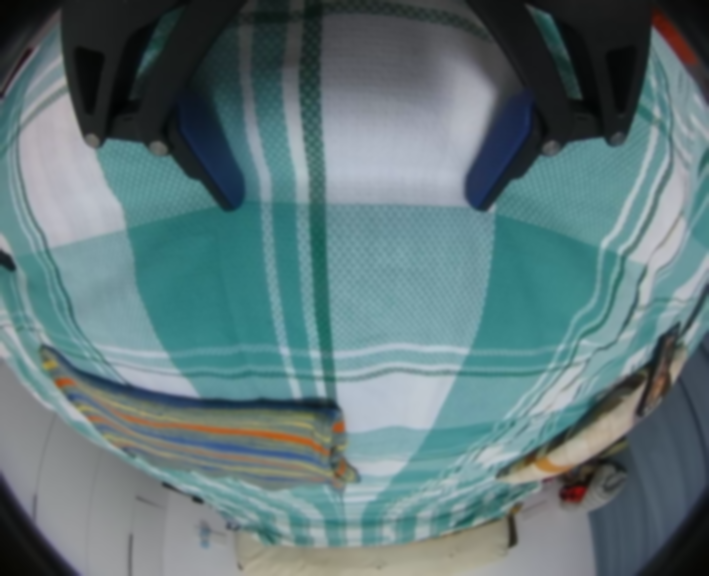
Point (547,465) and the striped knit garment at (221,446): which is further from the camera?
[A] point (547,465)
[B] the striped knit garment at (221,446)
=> [A] point (547,465)
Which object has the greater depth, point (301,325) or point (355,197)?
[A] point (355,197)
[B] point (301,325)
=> [B] point (301,325)
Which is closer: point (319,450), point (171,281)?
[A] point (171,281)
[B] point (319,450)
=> [A] point (171,281)
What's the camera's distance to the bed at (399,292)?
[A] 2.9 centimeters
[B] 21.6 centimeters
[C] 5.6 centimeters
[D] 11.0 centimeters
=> [D] 11.0 centimeters
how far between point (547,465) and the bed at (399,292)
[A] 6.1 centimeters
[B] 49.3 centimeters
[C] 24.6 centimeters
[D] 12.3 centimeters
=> [B] 49.3 centimeters
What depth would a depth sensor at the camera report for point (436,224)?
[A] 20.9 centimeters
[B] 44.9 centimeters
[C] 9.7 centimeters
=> [C] 9.7 centimeters
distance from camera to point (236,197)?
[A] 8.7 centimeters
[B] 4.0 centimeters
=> [A] 8.7 centimeters
